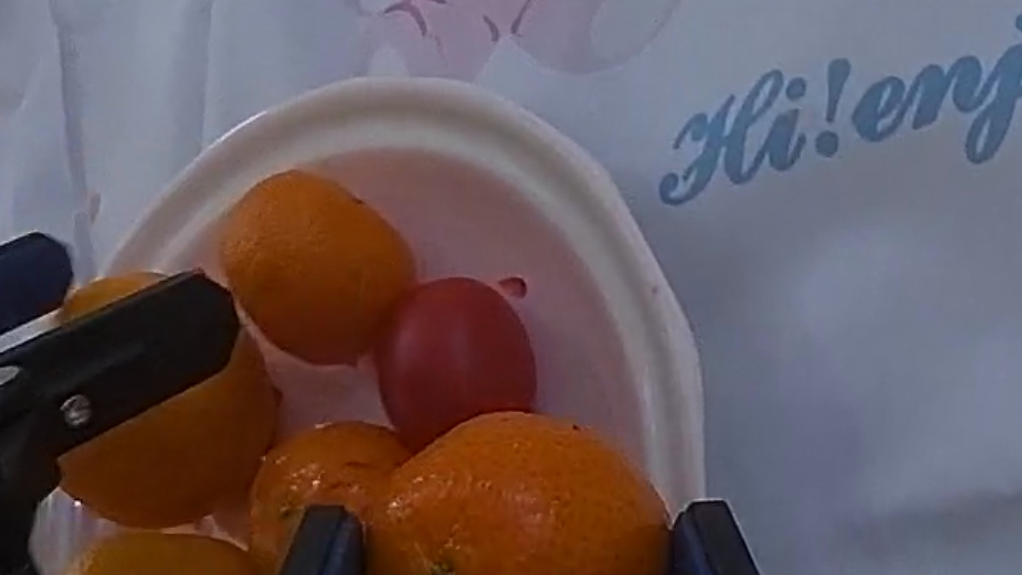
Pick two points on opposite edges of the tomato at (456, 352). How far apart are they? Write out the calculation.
Actual size ≈ 3.1 cm
Edges: (378, 380), (525, 329)
Size in the image = √((525 − 378)² + (380 − 329)²) = 156 px
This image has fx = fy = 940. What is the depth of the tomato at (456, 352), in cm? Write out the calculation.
Depth = focal length × actual size ÷ size in the image = 940 × 3.1 ÷ 156 = 18.7 cm
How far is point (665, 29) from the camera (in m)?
0.191
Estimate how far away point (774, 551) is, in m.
0.150
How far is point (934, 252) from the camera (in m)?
0.145
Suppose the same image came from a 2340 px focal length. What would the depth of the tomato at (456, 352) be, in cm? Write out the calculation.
Depth = focal length × actual size ÷ size in the image = 2340 × 3.1 ÷ 156 = 46.5 cm
